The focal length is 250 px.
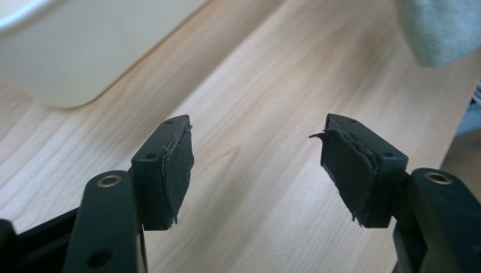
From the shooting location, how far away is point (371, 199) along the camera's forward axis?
0.248 feet

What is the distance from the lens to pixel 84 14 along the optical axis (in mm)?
108

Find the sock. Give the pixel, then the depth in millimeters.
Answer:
(440, 29), 137 millimeters

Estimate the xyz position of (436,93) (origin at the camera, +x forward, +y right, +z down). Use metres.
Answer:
(0.203, 0.162, -0.036)

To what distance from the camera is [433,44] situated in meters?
0.141

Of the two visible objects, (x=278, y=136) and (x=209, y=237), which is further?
(x=278, y=136)

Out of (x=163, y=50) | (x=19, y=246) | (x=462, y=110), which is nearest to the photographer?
(x=19, y=246)

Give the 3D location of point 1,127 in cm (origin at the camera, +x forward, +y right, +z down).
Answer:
(14.5, -14.2, -0.6)

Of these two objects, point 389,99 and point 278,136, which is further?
point 389,99

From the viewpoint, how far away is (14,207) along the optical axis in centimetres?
13.4

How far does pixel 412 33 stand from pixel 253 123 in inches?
4.26

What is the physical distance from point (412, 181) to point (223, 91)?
129mm

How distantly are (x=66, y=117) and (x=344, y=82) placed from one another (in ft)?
0.645

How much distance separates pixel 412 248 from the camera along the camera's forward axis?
0.206 feet

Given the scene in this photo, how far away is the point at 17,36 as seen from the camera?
0.299 feet

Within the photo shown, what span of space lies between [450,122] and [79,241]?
9.89 inches

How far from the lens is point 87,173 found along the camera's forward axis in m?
0.145

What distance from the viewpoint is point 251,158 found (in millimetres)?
162
